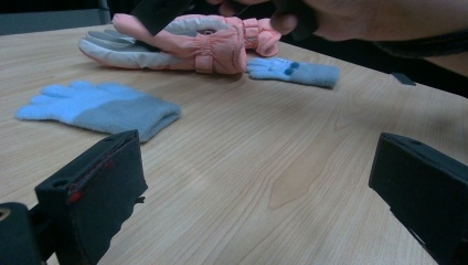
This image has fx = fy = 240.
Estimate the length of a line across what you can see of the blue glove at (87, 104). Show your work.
Physical size ~ 13.5 cm
Edges: (38, 95), (174, 121)
Size in pixels = sqrt((174 - 38)**2 + (121 - 95)**2) = 138 px
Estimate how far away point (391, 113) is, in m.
0.29
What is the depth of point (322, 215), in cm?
15.6
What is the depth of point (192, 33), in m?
0.34
